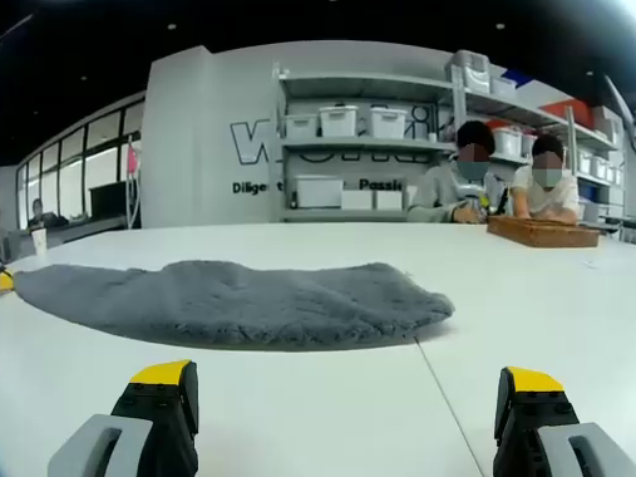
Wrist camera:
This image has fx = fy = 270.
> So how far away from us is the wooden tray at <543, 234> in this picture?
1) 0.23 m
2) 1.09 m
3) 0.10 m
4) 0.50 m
4
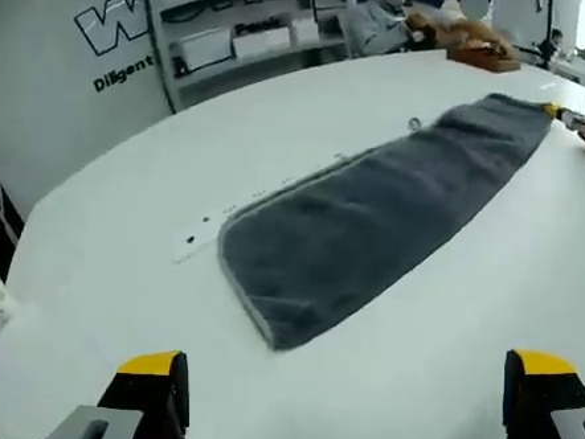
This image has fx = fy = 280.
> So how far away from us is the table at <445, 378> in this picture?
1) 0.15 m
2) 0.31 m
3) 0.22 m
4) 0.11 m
1
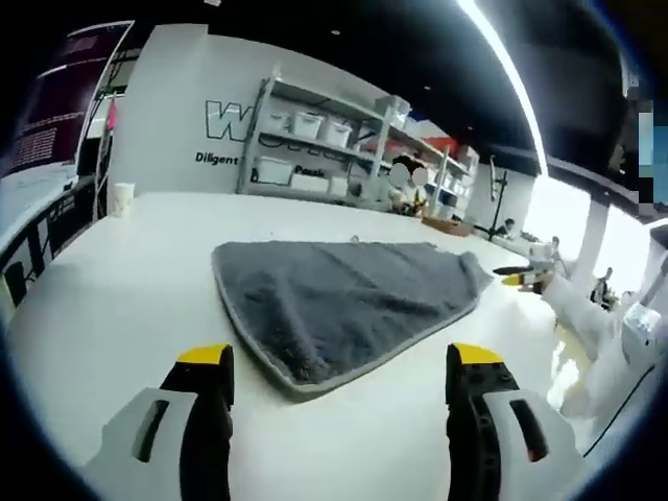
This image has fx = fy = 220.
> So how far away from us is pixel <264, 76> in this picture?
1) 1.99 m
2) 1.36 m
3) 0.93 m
1
